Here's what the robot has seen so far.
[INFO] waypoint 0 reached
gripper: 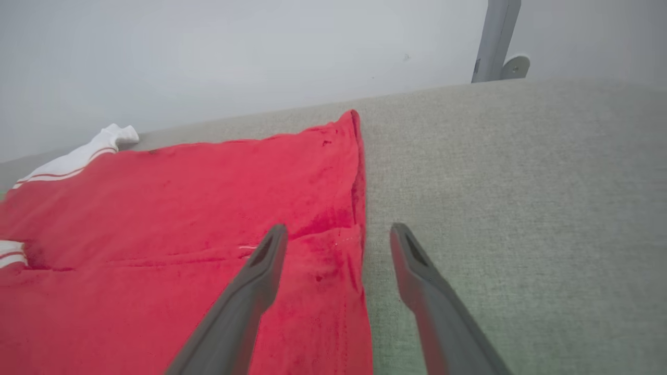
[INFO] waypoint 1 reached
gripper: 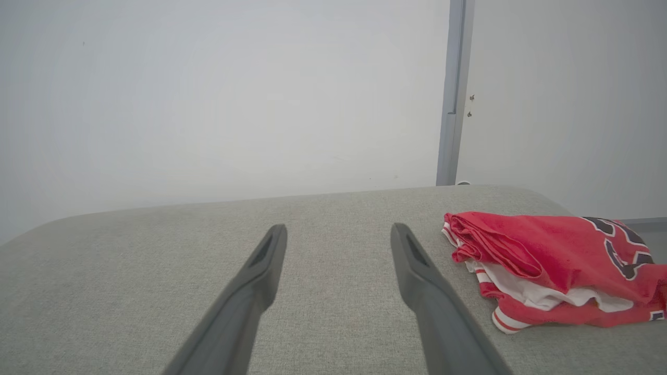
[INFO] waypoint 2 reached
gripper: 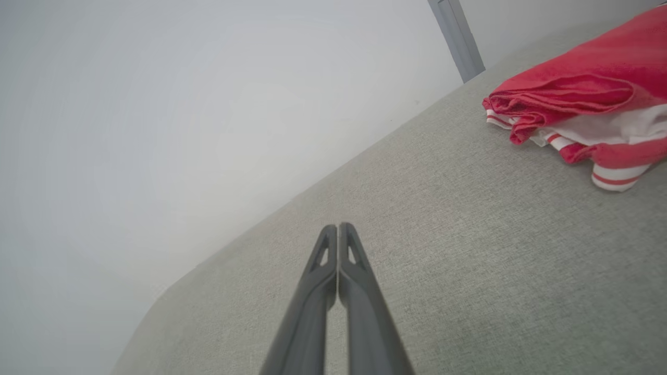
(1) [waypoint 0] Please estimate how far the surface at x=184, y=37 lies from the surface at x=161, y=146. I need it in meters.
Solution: about 0.192 metres
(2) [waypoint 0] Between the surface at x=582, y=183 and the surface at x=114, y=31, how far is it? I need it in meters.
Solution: about 0.611 metres
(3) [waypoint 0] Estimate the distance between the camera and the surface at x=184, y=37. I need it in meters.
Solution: about 0.396 metres
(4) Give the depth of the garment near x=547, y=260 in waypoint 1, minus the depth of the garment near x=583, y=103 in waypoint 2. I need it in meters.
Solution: 0.061 metres
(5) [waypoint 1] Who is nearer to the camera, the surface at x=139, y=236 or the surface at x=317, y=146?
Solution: the surface at x=139, y=236
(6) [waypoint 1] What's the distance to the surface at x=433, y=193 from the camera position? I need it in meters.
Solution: about 0.457 metres
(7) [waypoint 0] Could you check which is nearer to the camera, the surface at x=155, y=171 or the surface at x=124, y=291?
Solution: the surface at x=124, y=291
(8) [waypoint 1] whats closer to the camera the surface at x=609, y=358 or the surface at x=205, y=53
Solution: the surface at x=609, y=358
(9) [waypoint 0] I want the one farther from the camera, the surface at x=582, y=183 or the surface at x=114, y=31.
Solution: the surface at x=114, y=31
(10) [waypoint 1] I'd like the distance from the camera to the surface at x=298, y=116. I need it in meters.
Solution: about 0.628 metres
